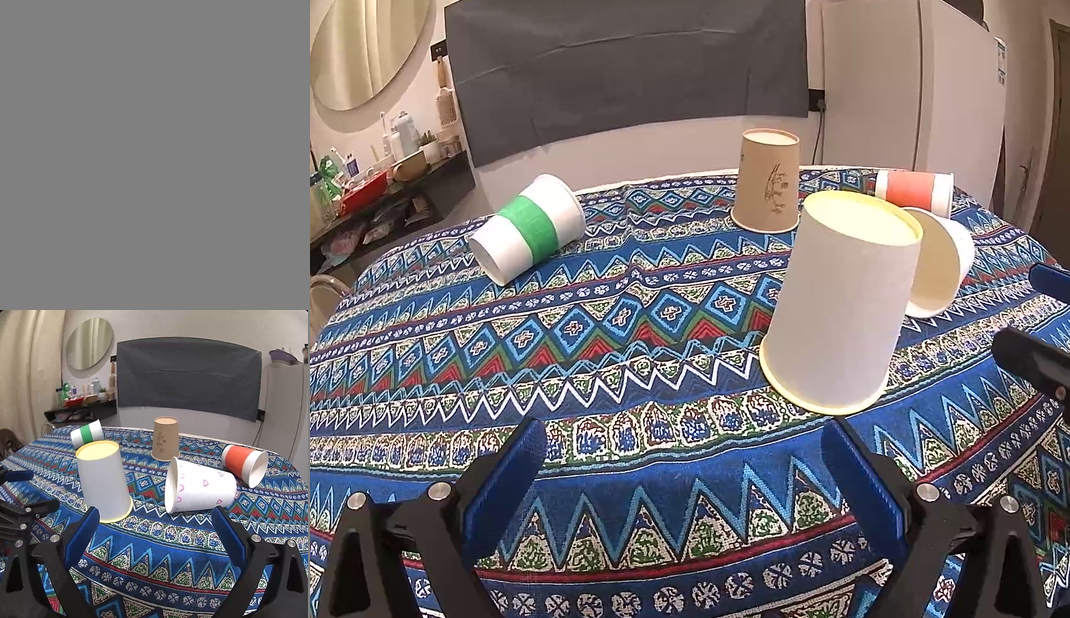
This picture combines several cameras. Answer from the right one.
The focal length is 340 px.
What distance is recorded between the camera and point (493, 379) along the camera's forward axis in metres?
0.184

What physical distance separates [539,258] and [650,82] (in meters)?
0.886

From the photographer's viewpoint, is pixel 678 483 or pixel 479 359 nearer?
pixel 678 483

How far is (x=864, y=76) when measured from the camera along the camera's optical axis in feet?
2.566

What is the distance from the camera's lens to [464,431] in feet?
0.495

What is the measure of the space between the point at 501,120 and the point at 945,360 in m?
1.166

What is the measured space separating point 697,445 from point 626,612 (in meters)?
0.083

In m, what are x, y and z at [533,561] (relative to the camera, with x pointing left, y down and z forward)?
(0.065, 0.104, 0.102)

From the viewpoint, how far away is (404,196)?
0.638 metres

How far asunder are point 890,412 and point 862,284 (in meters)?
0.082

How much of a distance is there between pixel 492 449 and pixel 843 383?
0.584ft

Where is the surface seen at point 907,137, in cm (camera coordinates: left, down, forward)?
(-60.8, -48.7, 72.7)

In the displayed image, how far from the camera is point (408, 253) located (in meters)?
0.352

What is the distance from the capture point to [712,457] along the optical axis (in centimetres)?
14.3

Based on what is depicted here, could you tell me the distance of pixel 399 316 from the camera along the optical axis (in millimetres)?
244

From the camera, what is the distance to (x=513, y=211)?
0.252 m

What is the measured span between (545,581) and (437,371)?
0.166 metres

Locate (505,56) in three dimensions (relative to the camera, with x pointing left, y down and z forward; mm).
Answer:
(542, -769, 701)

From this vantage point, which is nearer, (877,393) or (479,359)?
(877,393)

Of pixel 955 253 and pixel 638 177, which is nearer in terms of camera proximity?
pixel 955 253

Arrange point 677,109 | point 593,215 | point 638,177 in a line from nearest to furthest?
1. point 593,215
2. point 677,109
3. point 638,177

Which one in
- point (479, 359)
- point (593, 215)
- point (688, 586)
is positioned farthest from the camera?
point (593, 215)

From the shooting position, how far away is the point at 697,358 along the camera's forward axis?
19.1 centimetres
